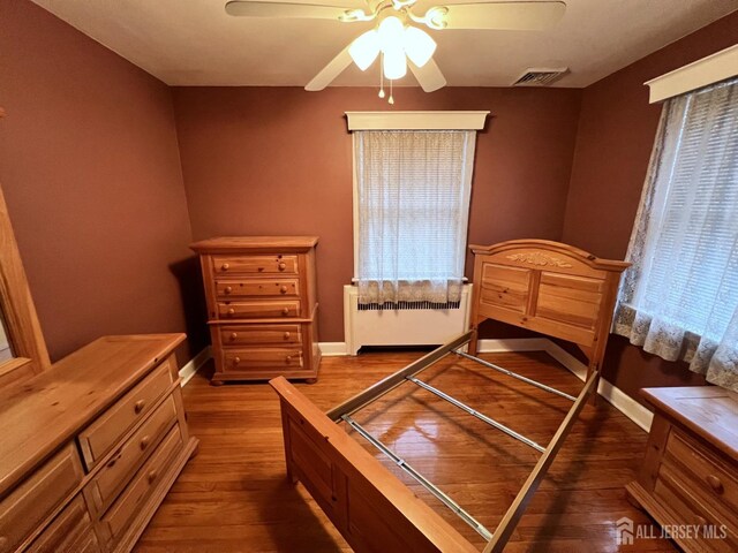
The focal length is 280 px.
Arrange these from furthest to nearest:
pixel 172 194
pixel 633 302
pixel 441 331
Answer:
pixel 441 331 → pixel 172 194 → pixel 633 302

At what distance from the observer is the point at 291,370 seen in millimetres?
2320

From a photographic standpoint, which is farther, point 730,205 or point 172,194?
point 172,194

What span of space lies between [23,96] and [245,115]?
1.26 metres

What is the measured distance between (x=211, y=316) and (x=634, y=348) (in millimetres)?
3071

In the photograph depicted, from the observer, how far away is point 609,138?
2.09 m

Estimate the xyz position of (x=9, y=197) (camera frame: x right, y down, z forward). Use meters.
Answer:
(-1.54, -0.34, 1.20)

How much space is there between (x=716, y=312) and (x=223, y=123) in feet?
11.2

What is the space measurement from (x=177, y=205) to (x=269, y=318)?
1.22 metres

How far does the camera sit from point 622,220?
2008 millimetres

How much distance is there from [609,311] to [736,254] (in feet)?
1.96

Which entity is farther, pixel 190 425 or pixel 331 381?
pixel 331 381

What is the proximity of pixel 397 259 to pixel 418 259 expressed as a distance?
0.19 metres

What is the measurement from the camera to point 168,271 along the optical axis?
221 centimetres

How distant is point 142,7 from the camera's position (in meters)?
1.35

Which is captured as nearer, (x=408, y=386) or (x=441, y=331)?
(x=408, y=386)

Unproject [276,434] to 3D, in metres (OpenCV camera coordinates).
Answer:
(-0.61, 1.03, 1.82)

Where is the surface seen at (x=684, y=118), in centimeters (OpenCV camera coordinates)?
(177, -89, 157)

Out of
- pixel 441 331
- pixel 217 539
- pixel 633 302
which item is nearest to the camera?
pixel 217 539

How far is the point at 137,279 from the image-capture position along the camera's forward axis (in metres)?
1.90

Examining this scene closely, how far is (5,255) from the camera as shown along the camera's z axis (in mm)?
1094

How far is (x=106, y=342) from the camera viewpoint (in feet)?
4.75

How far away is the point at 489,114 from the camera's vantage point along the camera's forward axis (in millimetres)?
2330
